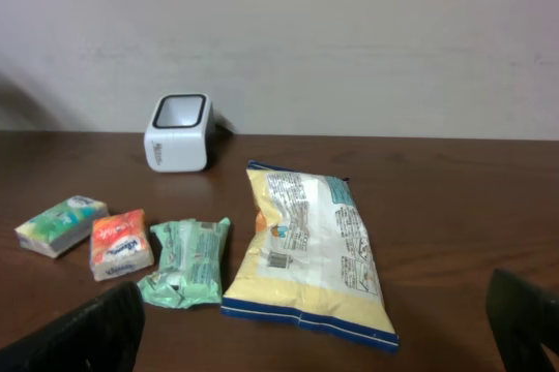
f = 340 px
Measured from the camera, is the bag seen at (304, 284) farther or closer than the white scanner?
closer
For the teal packet to end up at the bag seen at (304, 284), does it shift right or left?
right
Which way, left or right, should the bag seen at (304, 284) be dragged across the image to reach the white scanner?
left
